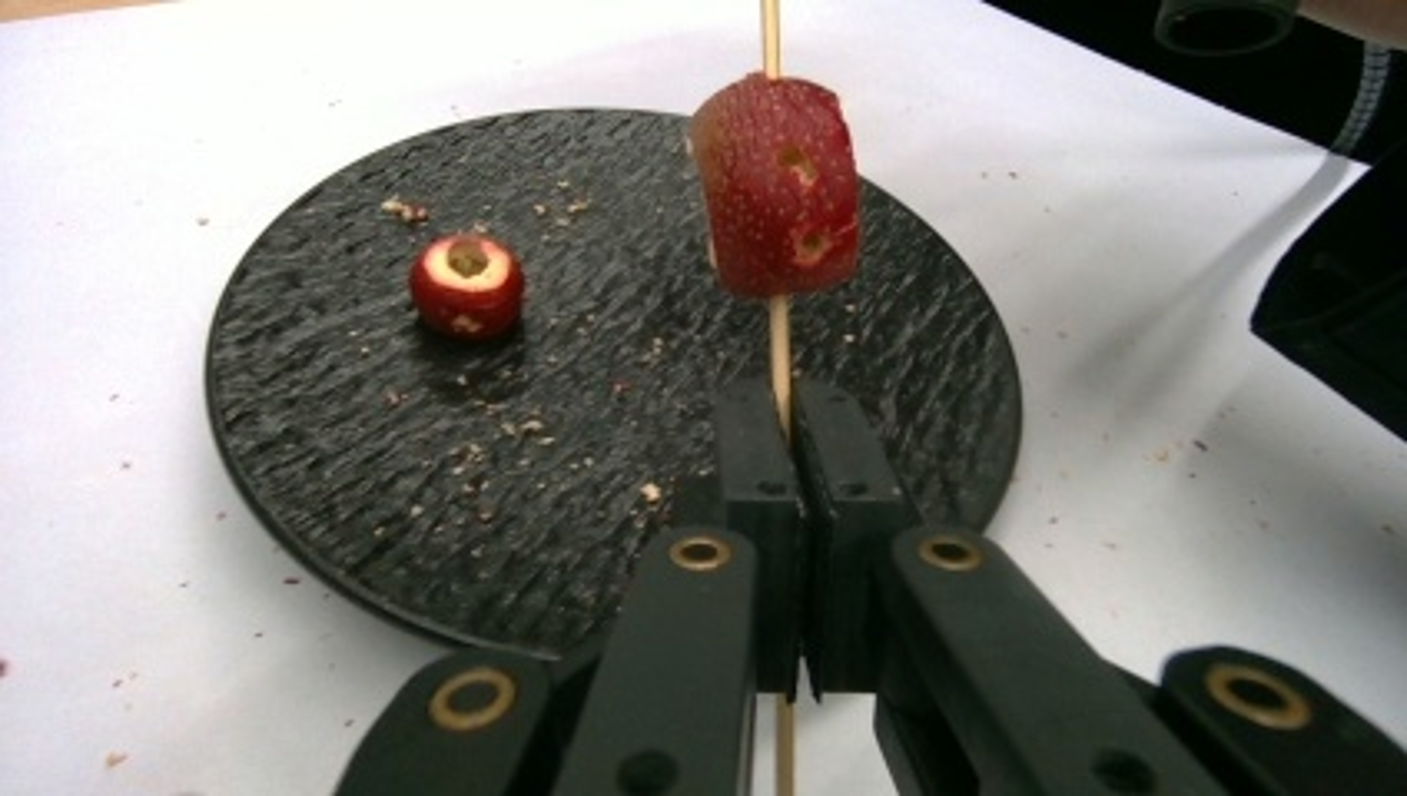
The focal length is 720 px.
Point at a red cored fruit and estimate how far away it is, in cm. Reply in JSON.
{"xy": [466, 273], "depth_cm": 19.5}
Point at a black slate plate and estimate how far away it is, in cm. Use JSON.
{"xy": [443, 462], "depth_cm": 16.4}
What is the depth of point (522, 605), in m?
0.137
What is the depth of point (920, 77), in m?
0.381
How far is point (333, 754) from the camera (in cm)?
13.4
